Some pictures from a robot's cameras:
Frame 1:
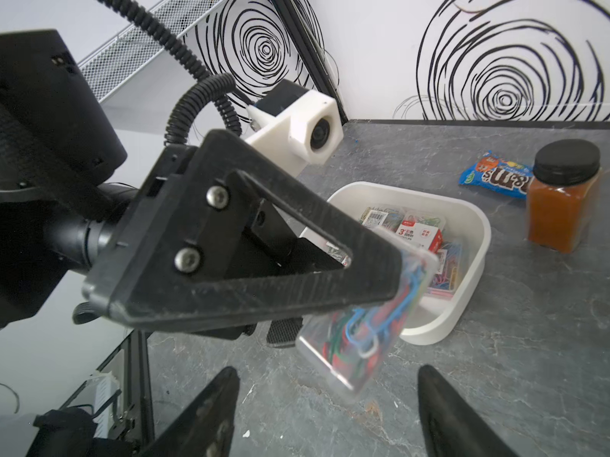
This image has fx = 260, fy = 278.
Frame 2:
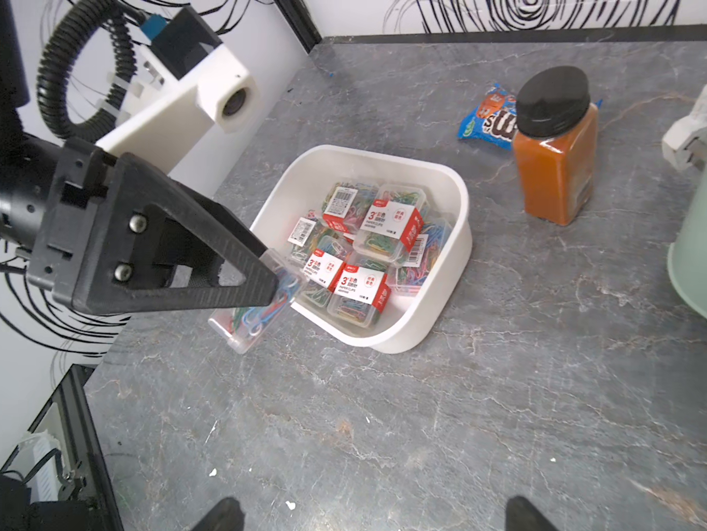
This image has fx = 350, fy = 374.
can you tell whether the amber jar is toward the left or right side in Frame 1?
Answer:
right
